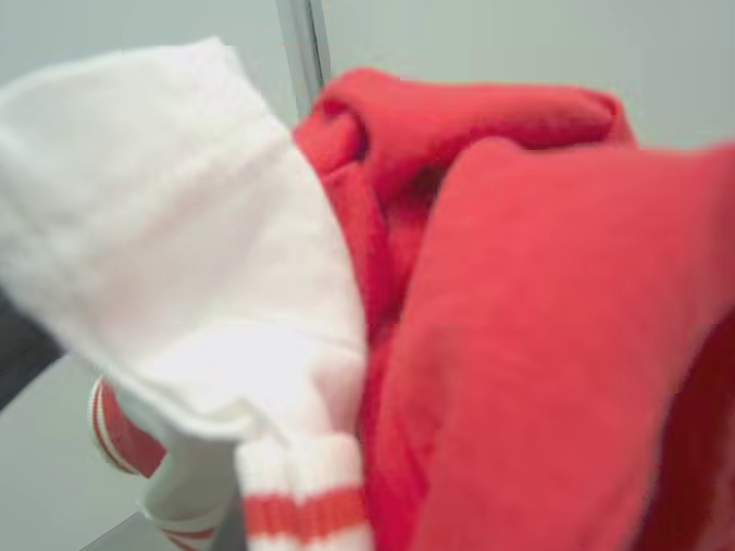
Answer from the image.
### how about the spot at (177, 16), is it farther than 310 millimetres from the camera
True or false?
True

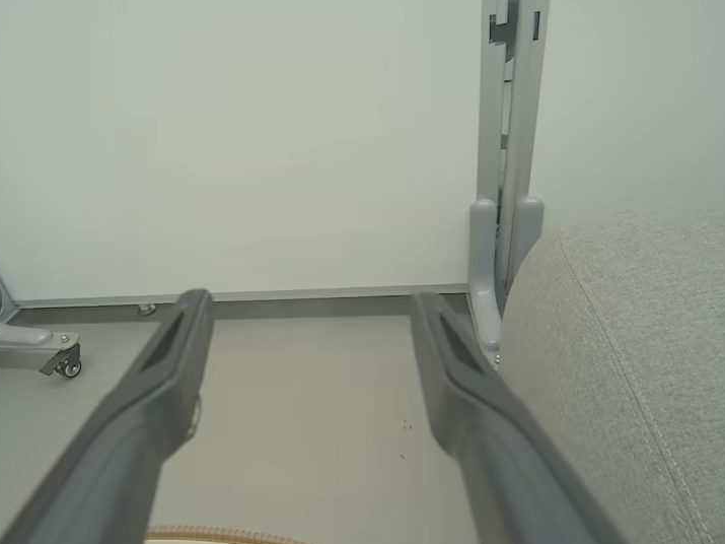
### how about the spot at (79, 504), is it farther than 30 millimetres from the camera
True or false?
True

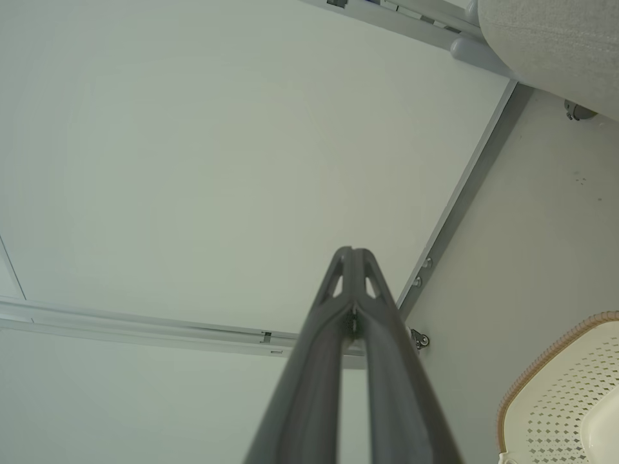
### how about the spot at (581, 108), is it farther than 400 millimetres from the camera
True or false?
True

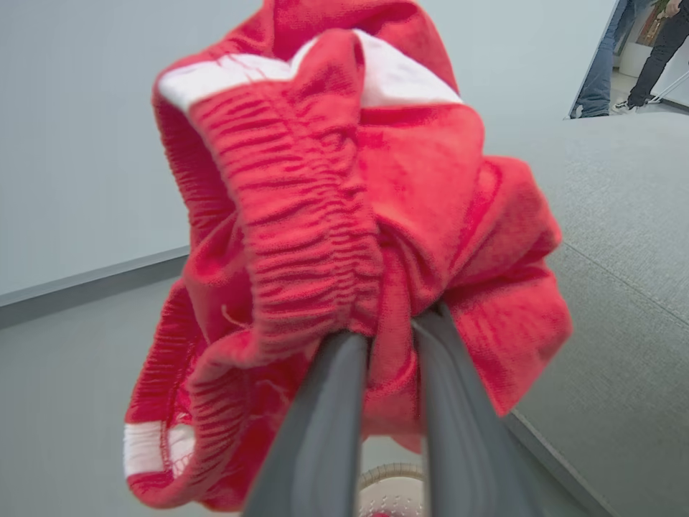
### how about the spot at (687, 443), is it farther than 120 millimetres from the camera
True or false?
True

